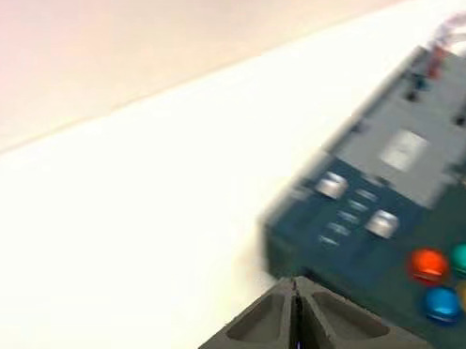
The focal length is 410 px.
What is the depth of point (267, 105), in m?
0.499
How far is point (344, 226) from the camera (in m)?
0.355
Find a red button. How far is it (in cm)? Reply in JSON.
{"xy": [427, 261], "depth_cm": 32.7}
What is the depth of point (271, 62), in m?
0.545
